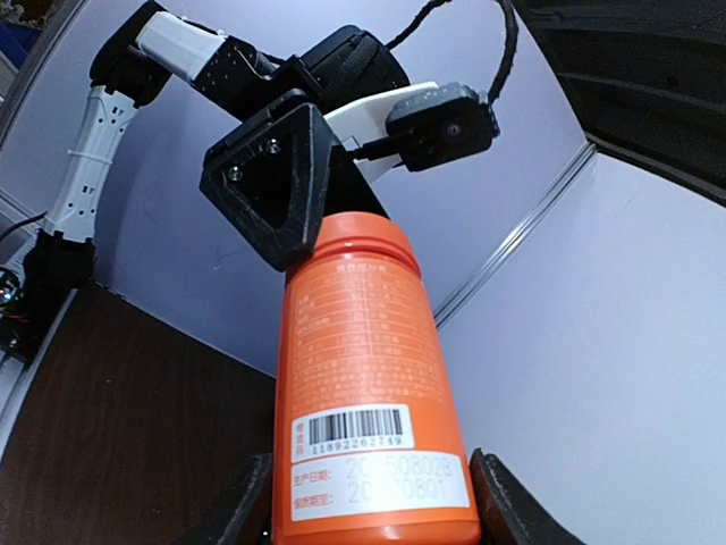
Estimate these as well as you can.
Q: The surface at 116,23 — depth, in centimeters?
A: 44.0
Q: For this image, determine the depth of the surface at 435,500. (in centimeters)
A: 6.9
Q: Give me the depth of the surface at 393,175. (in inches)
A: 29.4
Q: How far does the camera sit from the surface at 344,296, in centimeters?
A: 10.7
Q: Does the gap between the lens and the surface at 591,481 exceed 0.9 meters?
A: no
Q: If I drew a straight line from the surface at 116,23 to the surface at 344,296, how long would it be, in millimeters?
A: 661
